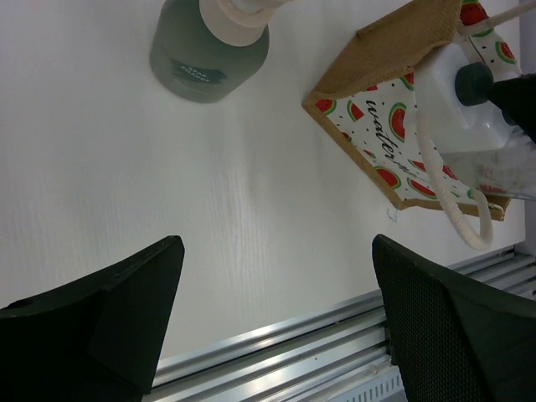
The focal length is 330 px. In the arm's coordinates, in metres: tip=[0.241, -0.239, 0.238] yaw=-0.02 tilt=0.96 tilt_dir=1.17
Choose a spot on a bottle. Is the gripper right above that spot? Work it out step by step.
Bottle: at (211, 43)
Going straight down, the gripper lands at: (180, 219)
Error right in the image ≈ -0.004 m
Error up in the image ≈ 0.128 m
Image right, in the arm's axes = (cos(yaw), sin(yaw)) = (cos(-0.02), sin(-0.02)) = (1.000, -0.020)
Image up, in the arm's axes = (-sin(yaw), cos(yaw)) = (0.020, 1.000)
Move = error right × image right + error up × image up = -0.004 × (1.000, -0.020) + 0.128 × (0.020, 1.000) = (-0.001, 0.128) m
New position = tip + move = (0.241, -0.239) + (-0.001, 0.128) = (0.240, -0.111) m
Length of the move = √((-0.001)² + 0.128²) = 0.128 m
Lined up (within 0.02 m)? 0.128 ≥ 0.02, so no
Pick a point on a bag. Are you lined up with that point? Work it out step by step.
Bag: at (362, 100)
Going straight down, the gripper lands at: (180, 219)
Error right in the image ≈ 0.181 m
Error up in the image ≈ 0.128 m
Image right, in the arm's axes = (cos(yaw), sin(yaw)) = (cos(-0.02), sin(-0.02)) = (1.000, -0.020)
Image up, in the arm's axes = (-sin(yaw), cos(yaw)) = (0.020, 1.000)
Move = error right × image right + error up × image up = 0.181 × (1.000, -0.020) + 0.128 × (0.020, 1.000) = (0.184, 0.124) m
New position = tip + move = (0.241, -0.239) + (0.184, 0.124) = (0.425, -0.115) m
Length of the move = √(0.184² + 0.124²) = 0.222 m
Lined up (within 0.02 m)? 0.222 ≥ 0.02, so no
